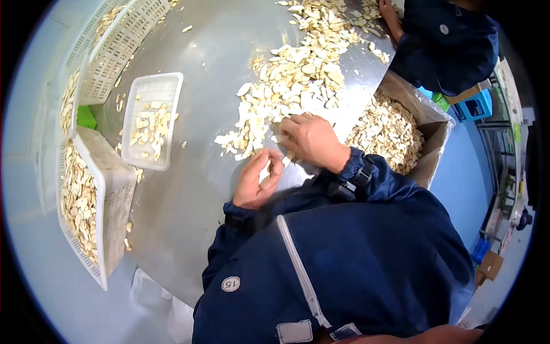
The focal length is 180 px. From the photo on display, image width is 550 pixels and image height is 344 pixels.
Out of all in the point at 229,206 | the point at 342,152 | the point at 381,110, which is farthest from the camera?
the point at 381,110

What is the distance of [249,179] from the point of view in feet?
1.155

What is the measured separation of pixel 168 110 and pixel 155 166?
0.157 meters

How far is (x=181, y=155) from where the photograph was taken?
41.8 centimetres

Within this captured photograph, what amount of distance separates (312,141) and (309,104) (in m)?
0.127

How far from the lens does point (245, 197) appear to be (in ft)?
1.202

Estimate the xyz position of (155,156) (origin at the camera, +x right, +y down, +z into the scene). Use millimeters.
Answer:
(-309, -25, 403)

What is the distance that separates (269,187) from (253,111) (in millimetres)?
178

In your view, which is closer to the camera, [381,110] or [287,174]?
[287,174]

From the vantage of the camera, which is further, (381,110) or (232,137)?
(381,110)

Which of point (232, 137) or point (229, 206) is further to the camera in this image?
point (232, 137)

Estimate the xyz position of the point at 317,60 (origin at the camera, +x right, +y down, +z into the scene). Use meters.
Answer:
(0.112, -0.252, 0.357)

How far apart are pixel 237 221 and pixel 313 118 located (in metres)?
0.268

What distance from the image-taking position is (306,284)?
6.26 inches

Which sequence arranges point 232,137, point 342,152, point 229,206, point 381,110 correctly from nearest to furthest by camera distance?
point 342,152 < point 229,206 < point 232,137 < point 381,110

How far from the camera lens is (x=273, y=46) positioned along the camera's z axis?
38.1cm

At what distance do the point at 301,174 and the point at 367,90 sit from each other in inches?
11.13

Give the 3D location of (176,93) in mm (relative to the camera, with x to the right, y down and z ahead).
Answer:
(-235, -181, 374)

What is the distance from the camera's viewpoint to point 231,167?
41.2 centimetres

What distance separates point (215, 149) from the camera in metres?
0.411

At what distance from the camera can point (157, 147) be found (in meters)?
0.407

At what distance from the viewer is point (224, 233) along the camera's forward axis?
362 mm

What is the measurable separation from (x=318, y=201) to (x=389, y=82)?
2.032 feet
